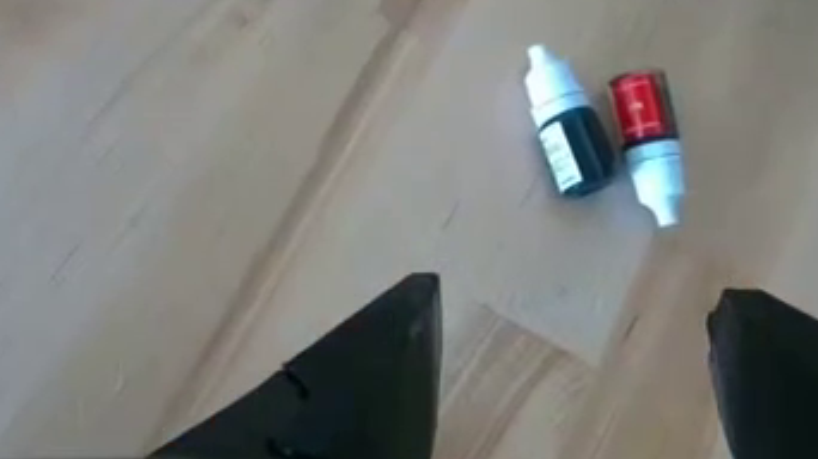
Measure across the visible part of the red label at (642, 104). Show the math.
Physical span ~ 2.3 cm
Edges: (636, 72), (650, 140)
Apparent span = sqrt((650 - 636)**2 + (140 - 72)**2) = 69 px
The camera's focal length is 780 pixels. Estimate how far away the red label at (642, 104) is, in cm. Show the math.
Distance from the camera = focal length * physical span / apparent span = 780 * 2.3 / 69 = 26.0 cm
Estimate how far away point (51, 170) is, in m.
0.219
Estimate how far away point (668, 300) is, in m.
0.263
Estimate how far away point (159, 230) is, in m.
0.223
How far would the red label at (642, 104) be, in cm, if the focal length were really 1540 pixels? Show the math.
Distance from the camera = focal length * physical span / apparent span = 1540 * 2.3 / 69 = 51.3 cm
